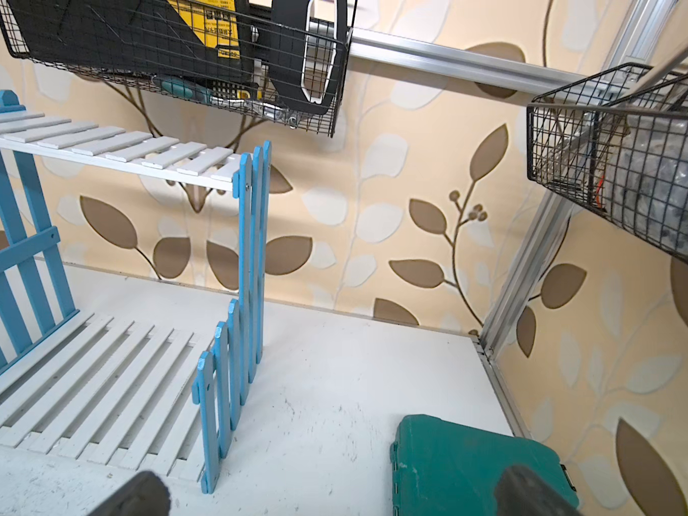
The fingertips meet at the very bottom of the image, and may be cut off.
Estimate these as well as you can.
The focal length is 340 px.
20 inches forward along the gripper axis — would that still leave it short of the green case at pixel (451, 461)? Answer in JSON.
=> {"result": false}
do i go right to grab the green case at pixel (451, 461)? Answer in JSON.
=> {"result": true}
